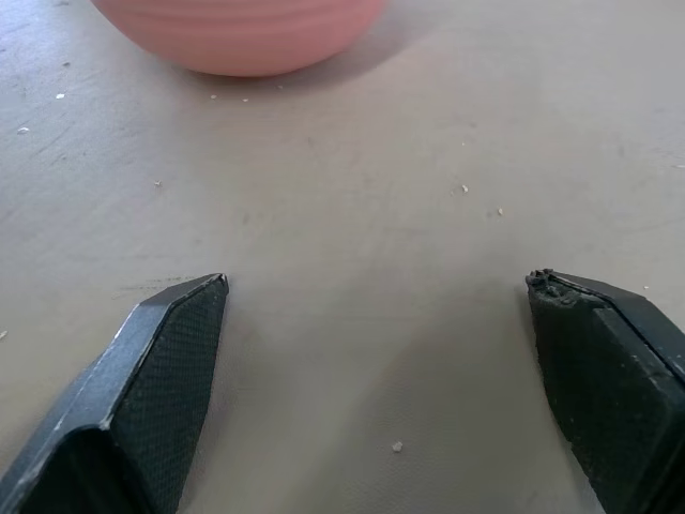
Is pixel [56, 122] further away from the camera than pixel [170, 207]? Yes or no?
yes

How distant is the bowl located at [240, 32] from pixel [63, 198]?
7.2 cm

need distance pixel [249, 268] to pixel [416, 289]
4.3 cm

The bowl located at [240, 32] is how far from the camera?
12.8 cm

Find the depth of pixel [416, 289].
10.6 cm

Determine whether pixel [596, 197] is located at a distance greater than 20 cm from the camera. Yes or no?
no

How far back from the lens is pixel [146, 399]?
6.2 cm

How far is pixel [596, 197] located from pixel [170, 207]?
12.6 cm

